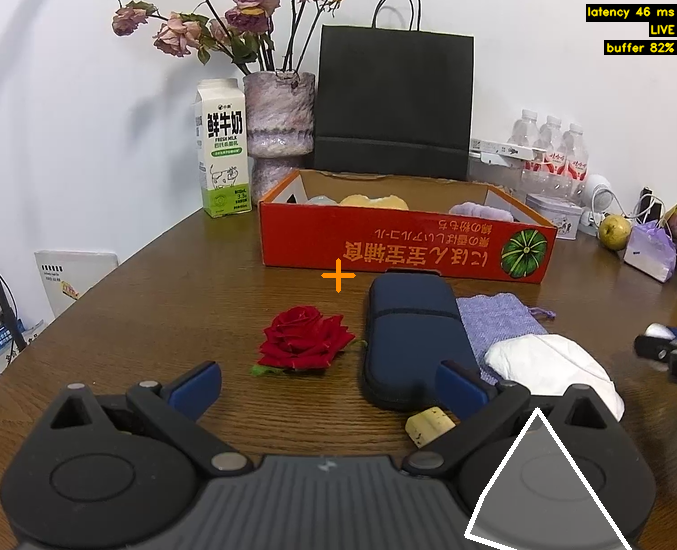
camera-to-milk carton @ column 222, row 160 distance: 50 centimetres.
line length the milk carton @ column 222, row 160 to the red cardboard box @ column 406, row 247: 34 centimetres.
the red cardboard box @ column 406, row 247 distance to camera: 34 centimetres.
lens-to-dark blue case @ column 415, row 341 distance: 21 centimetres.
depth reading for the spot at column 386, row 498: 5 centimetres.
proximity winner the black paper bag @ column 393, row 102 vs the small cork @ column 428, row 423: The small cork.
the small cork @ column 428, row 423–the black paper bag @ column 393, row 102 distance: 49 centimetres.
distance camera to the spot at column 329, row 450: 16 centimetres.
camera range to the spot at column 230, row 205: 54 centimetres.
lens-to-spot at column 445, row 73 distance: 45 centimetres.
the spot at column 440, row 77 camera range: 46 centimetres.
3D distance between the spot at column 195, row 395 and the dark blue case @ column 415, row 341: 14 centimetres.
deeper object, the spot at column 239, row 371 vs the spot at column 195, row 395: The spot at column 239, row 371.
